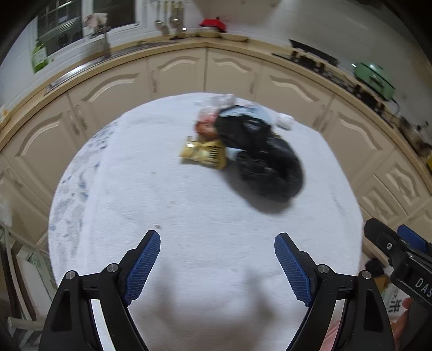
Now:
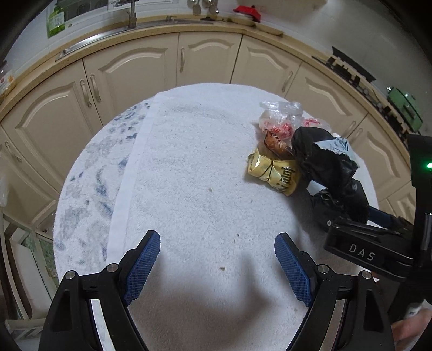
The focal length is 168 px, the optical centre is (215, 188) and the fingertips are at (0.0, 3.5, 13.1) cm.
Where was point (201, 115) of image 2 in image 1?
[153, 123]
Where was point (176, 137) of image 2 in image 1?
[133, 142]
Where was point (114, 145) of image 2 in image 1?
[91, 155]
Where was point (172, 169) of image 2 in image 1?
[131, 167]
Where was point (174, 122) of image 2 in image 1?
[132, 132]
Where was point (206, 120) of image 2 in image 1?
[156, 126]
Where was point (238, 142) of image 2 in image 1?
[179, 137]
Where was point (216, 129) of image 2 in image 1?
[164, 131]
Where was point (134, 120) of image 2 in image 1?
[106, 135]
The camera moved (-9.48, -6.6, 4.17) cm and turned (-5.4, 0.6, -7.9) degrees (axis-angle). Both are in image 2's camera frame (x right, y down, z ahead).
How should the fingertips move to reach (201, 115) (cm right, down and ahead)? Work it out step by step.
In image 1: (153, 123)
Lens distortion: too large to triangulate
Estimated depth ≈ 29.9 cm
Right of the camera ≈ -2.8 cm
Down from the camera ≈ -14.1 cm
From the fingertips = (right, down, depth) - fingertips = (-2.8, -14.1, 29.9) - (0.0, 3.5, 13.1) = (-2.8, -17.6, 16.8) cm
Between the fingers? no
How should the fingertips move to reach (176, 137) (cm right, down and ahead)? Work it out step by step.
In image 1: (133, 142)
Lens distortion: too large to triangulate
Estimated depth ≈ 26.7 cm
Right of the camera ≈ -6.6 cm
Down from the camera ≈ -8.7 cm
From the fingertips = (right, down, depth) - fingertips = (-6.6, -8.7, 26.7) - (0.0, 3.5, 13.1) = (-6.6, -12.2, 13.6) cm
Between the fingers? no
